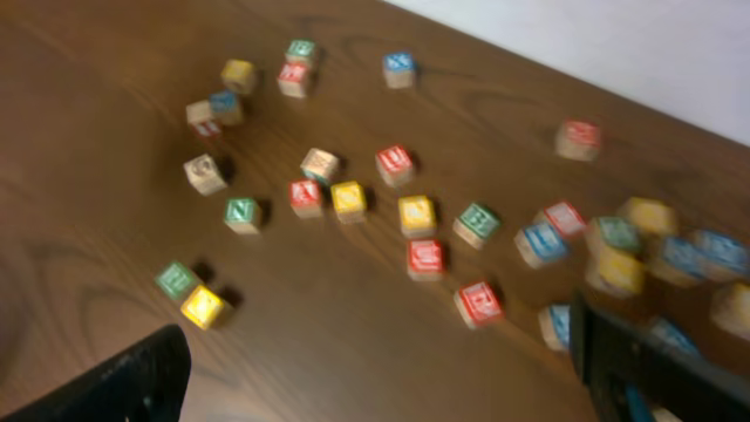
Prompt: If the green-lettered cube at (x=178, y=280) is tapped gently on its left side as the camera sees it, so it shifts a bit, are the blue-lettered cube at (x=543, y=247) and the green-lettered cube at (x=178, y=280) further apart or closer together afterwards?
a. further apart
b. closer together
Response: b. closer together

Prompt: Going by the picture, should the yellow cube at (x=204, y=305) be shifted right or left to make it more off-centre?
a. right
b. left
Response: b. left

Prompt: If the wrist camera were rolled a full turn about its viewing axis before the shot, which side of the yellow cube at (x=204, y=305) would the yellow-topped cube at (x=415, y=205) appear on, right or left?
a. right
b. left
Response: a. right

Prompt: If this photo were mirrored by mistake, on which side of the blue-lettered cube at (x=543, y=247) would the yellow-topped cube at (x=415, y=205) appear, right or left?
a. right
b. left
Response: a. right

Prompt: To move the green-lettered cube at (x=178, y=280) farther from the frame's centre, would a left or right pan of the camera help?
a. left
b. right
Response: b. right

